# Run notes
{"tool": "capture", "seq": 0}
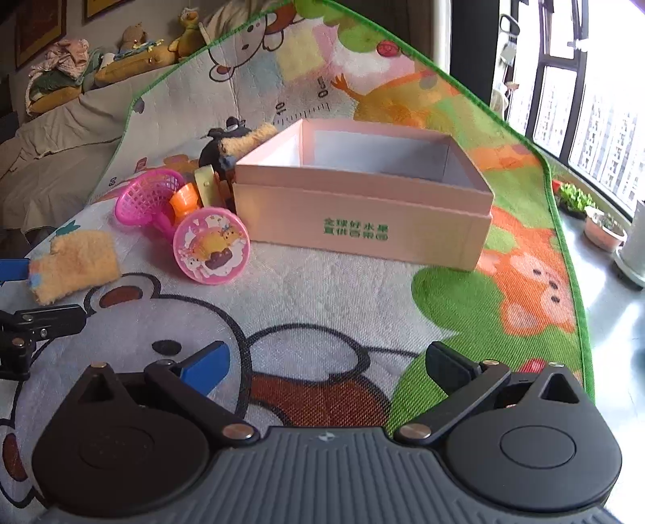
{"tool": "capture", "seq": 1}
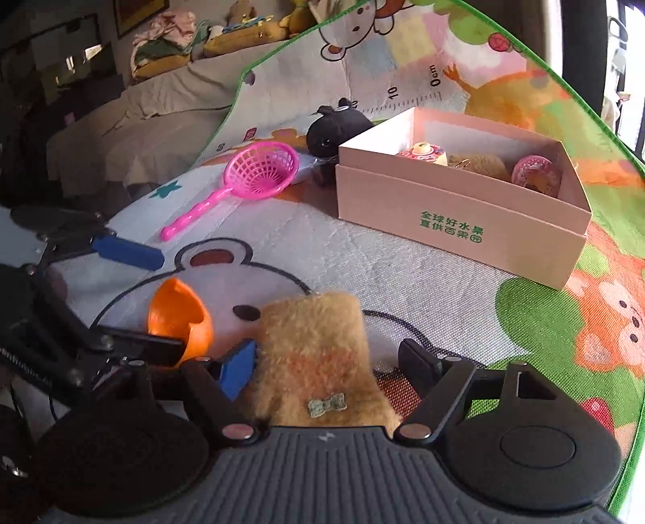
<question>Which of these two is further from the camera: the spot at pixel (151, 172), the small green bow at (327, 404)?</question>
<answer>the spot at pixel (151, 172)</answer>
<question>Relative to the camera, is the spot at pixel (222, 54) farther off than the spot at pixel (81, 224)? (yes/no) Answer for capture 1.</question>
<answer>yes</answer>
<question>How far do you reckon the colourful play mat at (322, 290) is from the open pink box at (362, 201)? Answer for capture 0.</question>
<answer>approximately 0.068 metres</answer>
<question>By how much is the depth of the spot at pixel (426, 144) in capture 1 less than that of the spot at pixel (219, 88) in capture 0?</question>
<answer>0.281 metres</answer>
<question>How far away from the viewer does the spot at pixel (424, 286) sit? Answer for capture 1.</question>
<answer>approximately 0.197 metres</answer>
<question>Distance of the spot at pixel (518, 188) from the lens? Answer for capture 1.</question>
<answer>approximately 0.157 metres</answer>
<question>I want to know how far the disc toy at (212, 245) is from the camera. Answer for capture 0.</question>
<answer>approximately 0.195 metres</answer>
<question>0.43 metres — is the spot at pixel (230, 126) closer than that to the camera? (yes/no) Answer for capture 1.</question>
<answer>no</answer>
